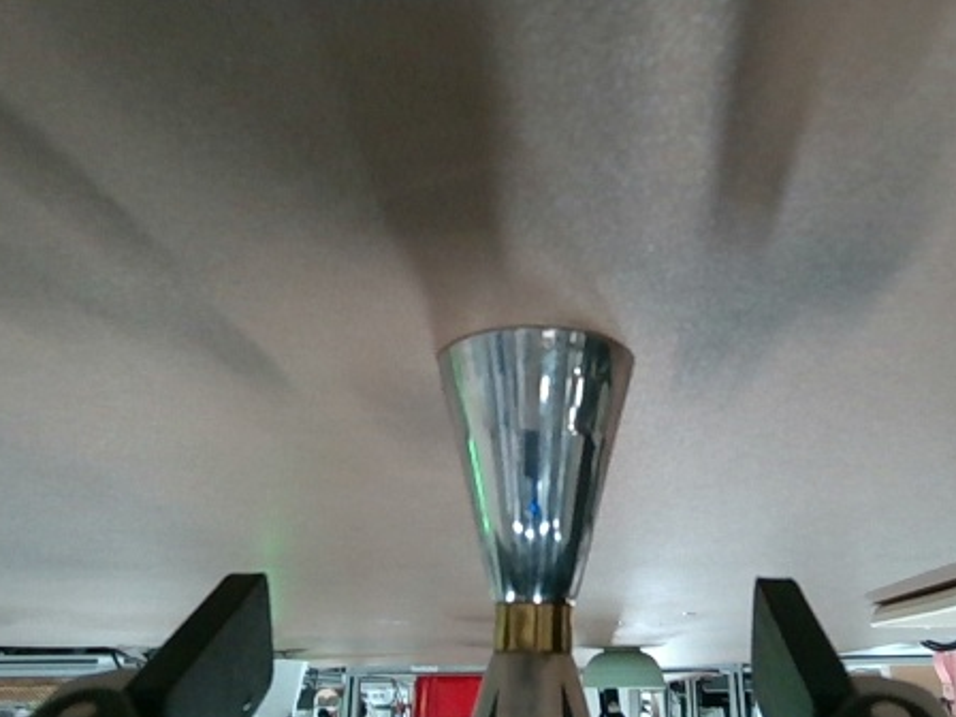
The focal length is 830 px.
In the gripper frame, how far must I translate up or down so I'm aligned with the metal jigger? A rough figure will do.
5 cm up
